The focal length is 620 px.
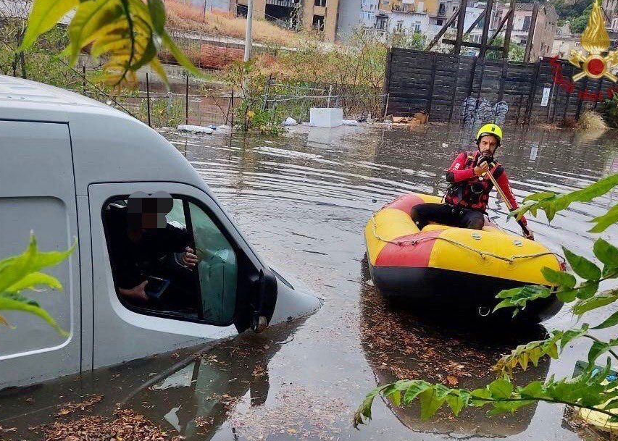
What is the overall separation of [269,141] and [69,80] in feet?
20.0

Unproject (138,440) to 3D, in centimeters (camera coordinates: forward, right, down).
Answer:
(405, -112, 144)

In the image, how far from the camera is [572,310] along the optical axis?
1398mm

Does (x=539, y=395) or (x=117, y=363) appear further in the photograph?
(x=117, y=363)

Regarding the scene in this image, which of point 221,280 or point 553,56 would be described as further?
point 553,56

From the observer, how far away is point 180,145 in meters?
15.1

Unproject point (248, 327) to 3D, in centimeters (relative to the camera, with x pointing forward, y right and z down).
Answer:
(532, -52, 92)

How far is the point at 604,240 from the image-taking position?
130 centimetres

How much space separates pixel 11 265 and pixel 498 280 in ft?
18.8

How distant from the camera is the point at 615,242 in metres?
9.73

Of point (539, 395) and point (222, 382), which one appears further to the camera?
point (222, 382)

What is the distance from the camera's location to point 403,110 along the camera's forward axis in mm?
30541

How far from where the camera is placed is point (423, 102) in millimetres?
31092

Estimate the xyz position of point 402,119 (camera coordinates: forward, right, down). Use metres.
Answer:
(29.22, 4.41, -4.75)

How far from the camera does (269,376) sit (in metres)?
5.14

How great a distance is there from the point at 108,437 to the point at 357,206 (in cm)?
787

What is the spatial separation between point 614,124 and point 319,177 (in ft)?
97.1

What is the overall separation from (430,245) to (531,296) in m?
4.45

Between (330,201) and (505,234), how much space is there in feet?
17.9

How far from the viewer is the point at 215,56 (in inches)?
1154

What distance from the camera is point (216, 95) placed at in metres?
21.7

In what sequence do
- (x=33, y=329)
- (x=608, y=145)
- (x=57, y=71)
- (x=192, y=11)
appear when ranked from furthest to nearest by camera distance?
(x=192, y=11), (x=608, y=145), (x=57, y=71), (x=33, y=329)

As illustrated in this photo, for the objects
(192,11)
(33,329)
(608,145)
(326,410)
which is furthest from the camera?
(192,11)
